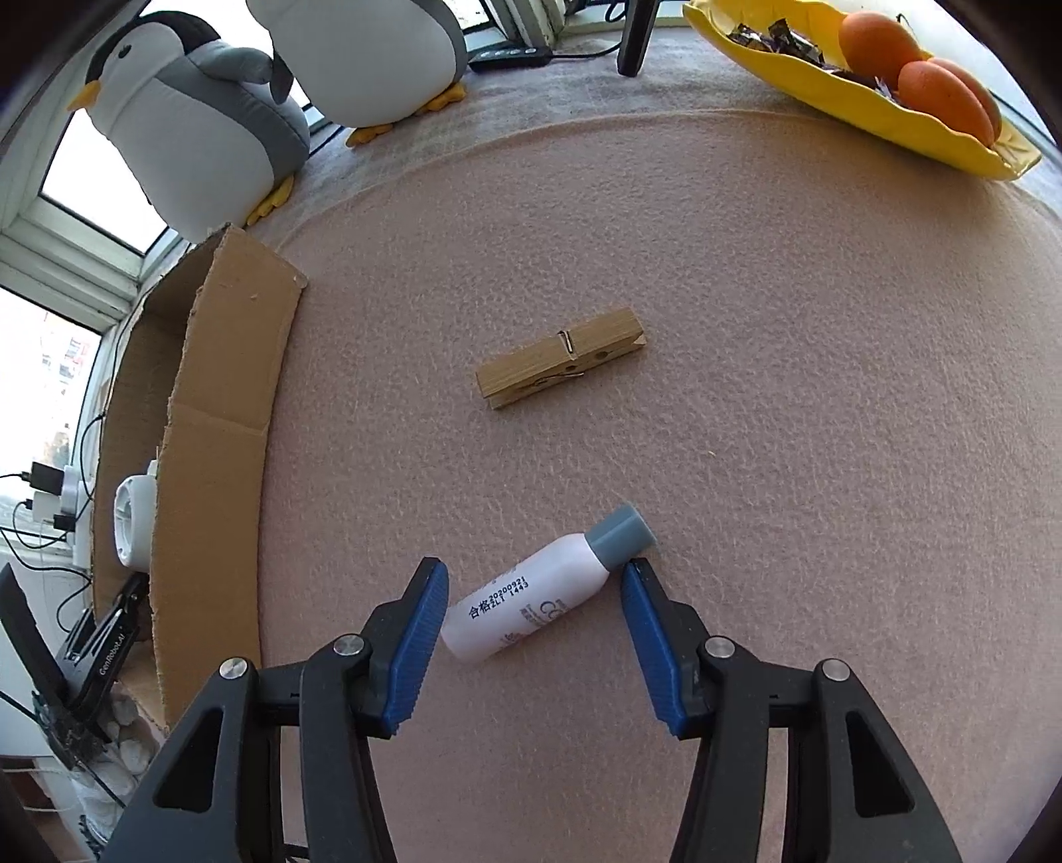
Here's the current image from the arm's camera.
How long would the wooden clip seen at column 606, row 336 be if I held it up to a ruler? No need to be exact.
Around 6 cm.
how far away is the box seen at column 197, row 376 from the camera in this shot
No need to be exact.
Around 13 cm.
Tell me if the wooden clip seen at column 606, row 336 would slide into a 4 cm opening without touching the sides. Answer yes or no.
Yes.
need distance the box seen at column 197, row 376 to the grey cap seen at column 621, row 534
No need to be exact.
Around 18 cm.
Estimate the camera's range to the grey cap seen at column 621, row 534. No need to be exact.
Around 11 cm.
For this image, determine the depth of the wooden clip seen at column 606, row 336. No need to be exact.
Around 13 cm.
